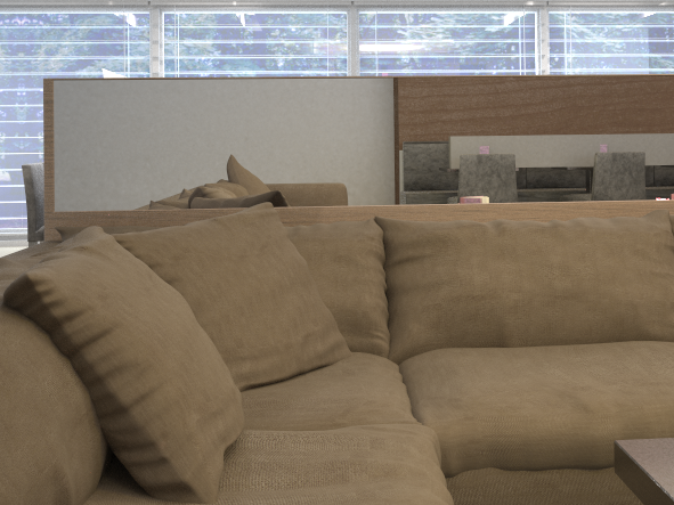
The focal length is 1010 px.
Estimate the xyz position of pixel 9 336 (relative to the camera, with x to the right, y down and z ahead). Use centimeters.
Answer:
(-38, 10, 124)

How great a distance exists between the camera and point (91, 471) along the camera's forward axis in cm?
133

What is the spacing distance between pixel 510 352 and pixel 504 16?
7.35 metres

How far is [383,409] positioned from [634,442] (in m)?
0.46

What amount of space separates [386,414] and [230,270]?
0.42 m

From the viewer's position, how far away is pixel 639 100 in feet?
8.18

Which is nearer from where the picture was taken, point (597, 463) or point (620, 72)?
point (597, 463)

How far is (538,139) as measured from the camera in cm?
250

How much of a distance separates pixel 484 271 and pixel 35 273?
114 centimetres

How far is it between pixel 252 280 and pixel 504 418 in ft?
1.80

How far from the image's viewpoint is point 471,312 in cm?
217

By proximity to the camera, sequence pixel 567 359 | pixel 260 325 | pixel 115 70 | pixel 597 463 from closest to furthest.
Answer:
pixel 597 463 → pixel 260 325 → pixel 567 359 → pixel 115 70

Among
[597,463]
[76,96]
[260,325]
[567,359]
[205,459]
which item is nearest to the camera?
[205,459]

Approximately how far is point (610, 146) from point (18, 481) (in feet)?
5.93

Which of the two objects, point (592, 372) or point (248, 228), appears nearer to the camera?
point (592, 372)

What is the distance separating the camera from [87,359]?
1330 mm

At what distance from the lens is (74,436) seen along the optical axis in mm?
1286

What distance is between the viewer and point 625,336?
219cm

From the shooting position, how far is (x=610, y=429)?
1705 mm

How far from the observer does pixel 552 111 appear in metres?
2.49

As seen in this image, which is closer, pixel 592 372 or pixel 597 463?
pixel 597 463

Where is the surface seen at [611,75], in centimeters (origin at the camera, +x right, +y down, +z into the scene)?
(70, -44, 248)

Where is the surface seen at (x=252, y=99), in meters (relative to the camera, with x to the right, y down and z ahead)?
(-0.21, -0.37, 2.47)
